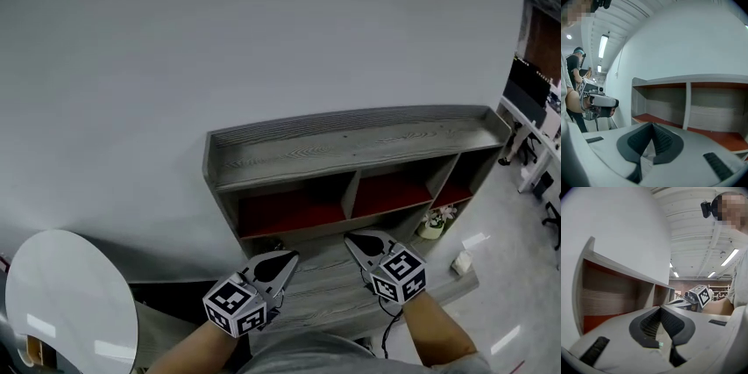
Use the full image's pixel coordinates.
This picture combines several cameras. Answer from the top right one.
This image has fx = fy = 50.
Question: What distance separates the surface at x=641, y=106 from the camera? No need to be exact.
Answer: 16 inches

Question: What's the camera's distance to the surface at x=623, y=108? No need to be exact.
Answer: 29 inches

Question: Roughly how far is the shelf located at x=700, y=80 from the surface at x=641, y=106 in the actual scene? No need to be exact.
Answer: 15 inches

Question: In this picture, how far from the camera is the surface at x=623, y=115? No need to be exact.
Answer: 29 inches

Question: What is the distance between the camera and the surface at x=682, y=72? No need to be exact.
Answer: 11 inches

